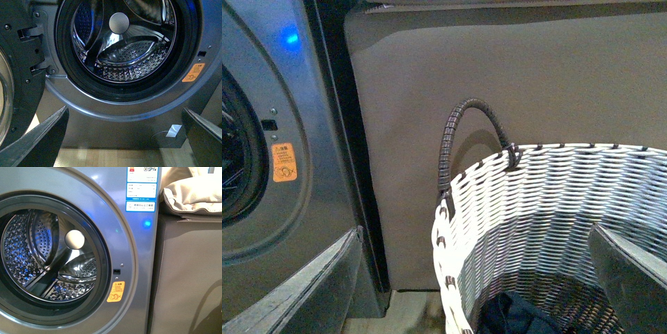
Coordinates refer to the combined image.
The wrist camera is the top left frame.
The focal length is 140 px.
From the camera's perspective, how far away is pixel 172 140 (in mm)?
598

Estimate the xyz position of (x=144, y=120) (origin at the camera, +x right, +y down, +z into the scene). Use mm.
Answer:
(126, 129, 518)

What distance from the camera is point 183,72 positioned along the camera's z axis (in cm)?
40.8

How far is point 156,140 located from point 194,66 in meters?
0.355

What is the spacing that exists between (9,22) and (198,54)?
1.445 ft

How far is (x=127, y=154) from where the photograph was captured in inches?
24.49

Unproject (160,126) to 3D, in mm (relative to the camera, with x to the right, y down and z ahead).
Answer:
(196, 159, 538)

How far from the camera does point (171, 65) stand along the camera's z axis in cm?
43.3

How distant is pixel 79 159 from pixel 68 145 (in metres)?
0.079

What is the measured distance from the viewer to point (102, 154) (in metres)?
0.619

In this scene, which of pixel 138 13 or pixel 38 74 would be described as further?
pixel 138 13

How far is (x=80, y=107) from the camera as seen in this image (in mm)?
489

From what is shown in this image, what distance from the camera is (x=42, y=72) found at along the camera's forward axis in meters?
0.363

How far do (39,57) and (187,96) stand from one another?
45.0 centimetres

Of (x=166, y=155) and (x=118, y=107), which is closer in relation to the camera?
(x=118, y=107)

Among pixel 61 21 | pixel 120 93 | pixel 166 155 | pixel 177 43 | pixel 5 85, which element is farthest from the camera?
pixel 166 155

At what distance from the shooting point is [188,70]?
40.0 cm
